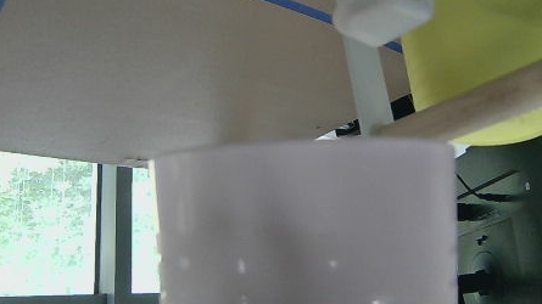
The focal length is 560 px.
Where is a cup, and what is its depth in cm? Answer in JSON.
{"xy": [309, 252], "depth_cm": 9.2}
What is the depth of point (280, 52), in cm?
48.6
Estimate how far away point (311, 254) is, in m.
0.092
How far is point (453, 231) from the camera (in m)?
0.109
